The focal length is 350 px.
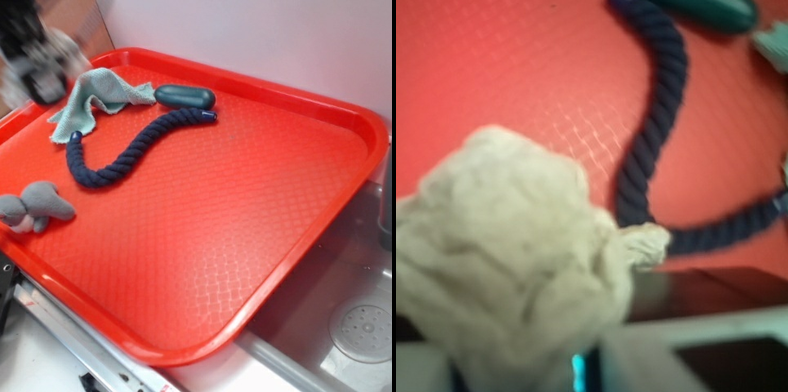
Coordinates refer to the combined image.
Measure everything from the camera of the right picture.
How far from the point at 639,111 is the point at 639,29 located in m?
0.048

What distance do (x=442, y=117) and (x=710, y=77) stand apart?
0.160 m

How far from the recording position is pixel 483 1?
192 mm

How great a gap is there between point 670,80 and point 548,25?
0.078 m

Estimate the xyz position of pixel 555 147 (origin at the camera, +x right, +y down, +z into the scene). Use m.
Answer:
(-0.020, -0.028, 0.201)

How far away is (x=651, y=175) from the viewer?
20.7cm

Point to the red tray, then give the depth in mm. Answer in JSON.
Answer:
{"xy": [448, 46], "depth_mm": 189}

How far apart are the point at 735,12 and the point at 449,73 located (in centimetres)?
16.7

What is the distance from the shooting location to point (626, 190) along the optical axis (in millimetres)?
204

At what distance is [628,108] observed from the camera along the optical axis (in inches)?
8.21

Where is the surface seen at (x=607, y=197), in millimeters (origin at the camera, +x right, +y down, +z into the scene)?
(9, 1, 207)

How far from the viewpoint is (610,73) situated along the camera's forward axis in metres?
0.206

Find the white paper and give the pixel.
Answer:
(495,259)

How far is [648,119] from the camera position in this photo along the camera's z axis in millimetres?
208

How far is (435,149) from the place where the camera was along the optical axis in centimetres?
18.9

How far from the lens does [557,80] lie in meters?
0.201
